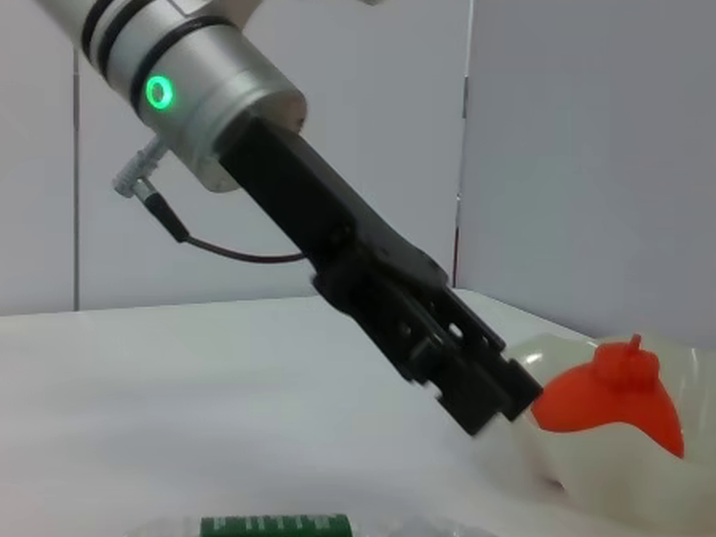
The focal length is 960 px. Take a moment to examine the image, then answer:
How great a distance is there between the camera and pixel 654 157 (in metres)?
0.822

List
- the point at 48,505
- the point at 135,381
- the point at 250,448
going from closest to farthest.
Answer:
the point at 48,505, the point at 250,448, the point at 135,381

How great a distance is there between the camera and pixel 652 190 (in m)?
0.826

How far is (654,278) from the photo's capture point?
0.831 metres

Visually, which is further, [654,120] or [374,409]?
[654,120]

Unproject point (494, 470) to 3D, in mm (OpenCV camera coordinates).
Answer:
(80, 119, 575)

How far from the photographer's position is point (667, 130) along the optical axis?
808mm

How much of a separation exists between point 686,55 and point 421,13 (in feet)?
0.984

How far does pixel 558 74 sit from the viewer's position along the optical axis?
0.913 metres

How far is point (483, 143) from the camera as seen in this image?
3.340ft

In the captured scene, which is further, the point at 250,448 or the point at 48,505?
the point at 250,448

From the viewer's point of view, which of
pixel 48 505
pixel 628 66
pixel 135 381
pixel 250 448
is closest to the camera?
pixel 48 505

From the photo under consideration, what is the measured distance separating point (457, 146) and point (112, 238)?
379mm

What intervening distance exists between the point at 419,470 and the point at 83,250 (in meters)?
0.456

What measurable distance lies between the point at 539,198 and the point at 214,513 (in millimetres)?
548

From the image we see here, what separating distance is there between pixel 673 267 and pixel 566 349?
231mm

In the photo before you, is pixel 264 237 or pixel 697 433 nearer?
pixel 697 433

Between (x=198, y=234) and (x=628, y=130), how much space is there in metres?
0.413

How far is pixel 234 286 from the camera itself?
96.7cm

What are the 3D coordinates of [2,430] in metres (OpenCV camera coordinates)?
(-0.217, 0.099, 0.601)

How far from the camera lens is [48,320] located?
33.87 inches

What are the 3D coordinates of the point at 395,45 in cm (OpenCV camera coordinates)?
(3.9, -22.9, 98.5)

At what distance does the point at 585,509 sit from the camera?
523mm
